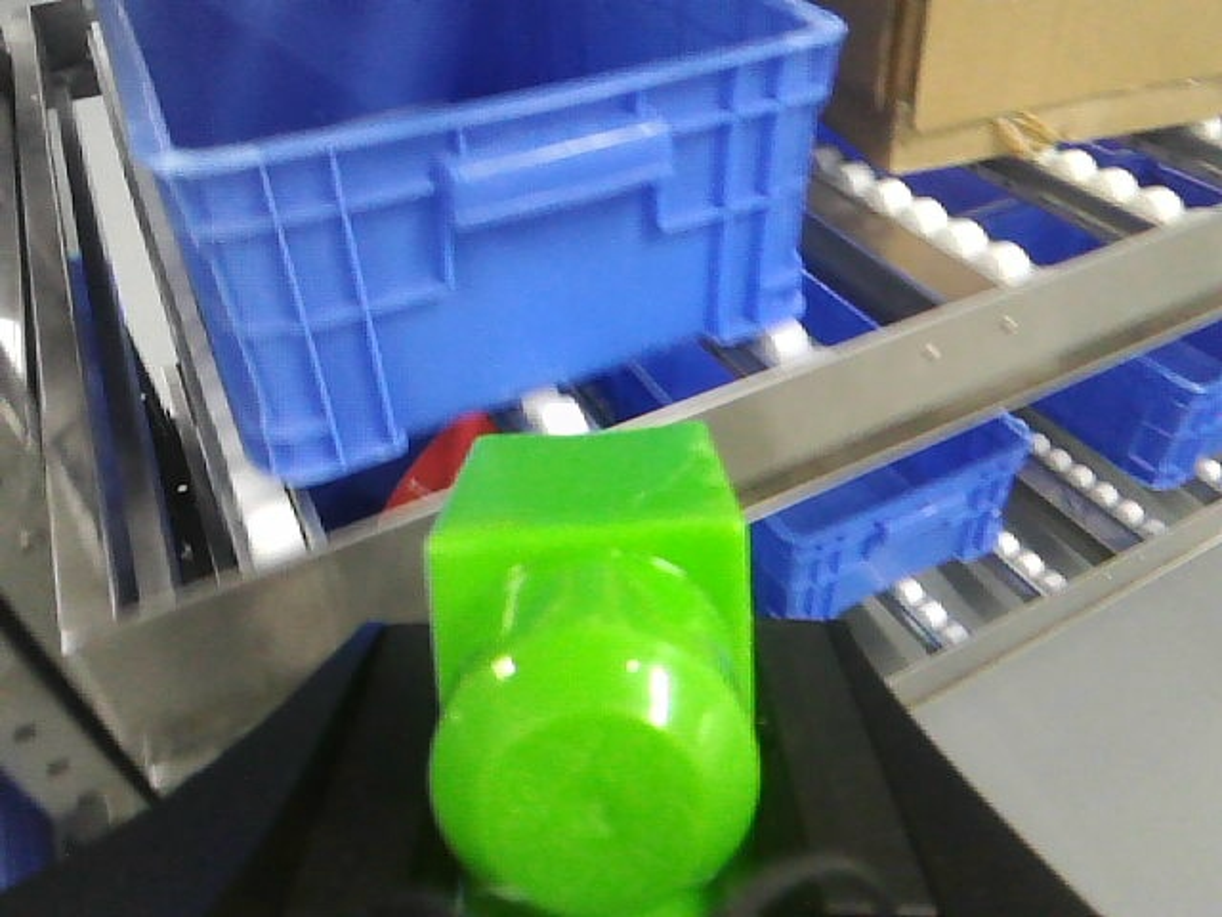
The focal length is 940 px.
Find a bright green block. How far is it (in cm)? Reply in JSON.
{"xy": [581, 556], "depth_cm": 9.6}
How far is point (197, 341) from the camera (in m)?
0.548
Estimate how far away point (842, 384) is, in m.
0.538
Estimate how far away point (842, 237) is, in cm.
63.8
